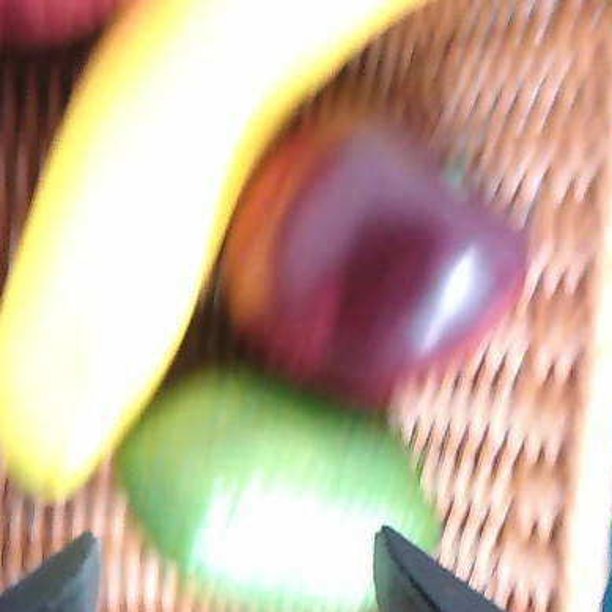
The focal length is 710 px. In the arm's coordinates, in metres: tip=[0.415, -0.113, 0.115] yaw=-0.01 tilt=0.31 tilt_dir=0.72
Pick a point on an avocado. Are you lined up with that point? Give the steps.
Avocado: pixel (276, 497)
Spot straight below the gripper: (203, 487)
Error right in the image ≈ 0.016 m
Error up in the image ≈ -0.003 m
Image right, in the arm's axes = (cos(yaw), sin(yaw)) = (cos(-0.01), sin(-0.01)) = (1.000, -0.010)
Image up, in the arm's axes = (-sin(yaw), cos(yaw)) = (0.010, 1.000)
Move = error right · image right + error up · image up = 0.016 · (1.000, -0.010) + (-0.003) · (0.010, 1.000) = (0.016, -0.003) m
New position = tip + move = (0.415, -0.113) + (0.016, -0.003) = (0.431, -0.116) m
Length of the move = √(0.016² + (-0.003)²) = 0.016 m
Lined up (within 0.02 m)? 0.016 < 0.02, so yes
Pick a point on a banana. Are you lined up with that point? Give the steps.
Banana: pixel (131, 205)
Spot straight below the gripper: (203, 487)
Error right in the image ≈ -0.015 m
Error up in the image ≈ 0.060 m
Image right, in the arm's axes = (cos(yaw), sin(yaw)) = (cos(-0.01), sin(-0.01)) = (1.000, -0.010)
Image up, in the arm's axes = (-sin(yaw), cos(yaw)) = (0.010, 1.000)
Move = error right · image right + error up · image up = -0.015 · (1.000, -0.010) + 0.060 · (0.010, 1.000) = (-0.014, 0.060) m
New position = tip + move = (0.415, -0.113) + (-0.014, 0.060) = (0.401, -0.053) m
Length of the move = √((-0.014)² + 0.060²) = 0.062 m
Lined up (within 0.02 m)? 0.062 ≥ 0.02, so no
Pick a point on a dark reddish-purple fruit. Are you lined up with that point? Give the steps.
Dark reddish-purple fruit: pixel (384, 260)
Spot straight below the gripper: (203, 487)
Error right in the image ≈ 0.034 m
Error up in the image ≈ 0.049 m
Image right, in the arm's axes = (cos(yaw), sin(yaw)) = (cos(-0.01), sin(-0.01)) = (1.000, -0.010)
Image up, in the arm's axes = (-sin(yaw), cos(yaw)) = (0.010, 1.000)
Move = error right · image right + error up · image up = 0.034 · (1.000, -0.010) + 0.049 · (0.010, 1.000) = (0.034, 0.049) m
New position = tip + move = (0.415, -0.113) + (0.034, 0.049) = (0.449, -0.064) m
Length of the move = √(0.034² + 0.049²) = 0.060 m
Lined up (within 0.02 m)? 0.060 ≥ 0.02, so no
